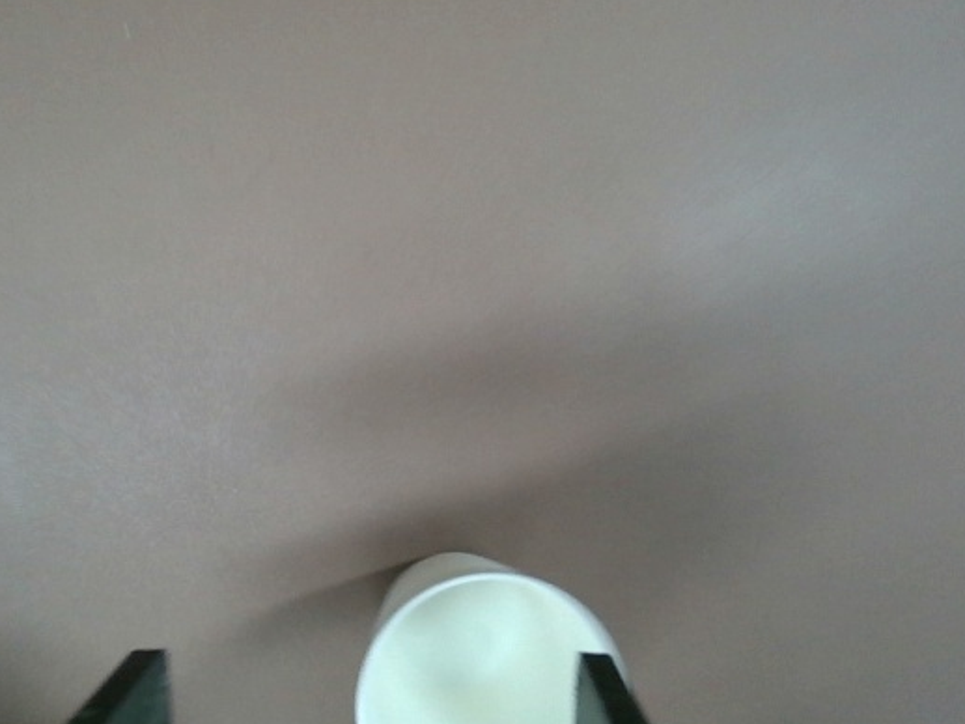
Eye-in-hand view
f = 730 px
Where does the cup sit laterally compared with the fingertips in inches? Tell me briefly.
=> 1.2 inches right.
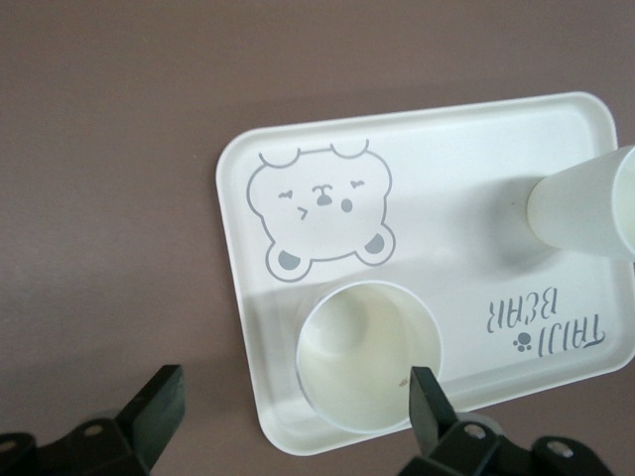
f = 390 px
Where does the cup at (x=367, y=331) sit laterally compared with the fingertips in inches? Tell me briefly.
=> 1.7 inches right.
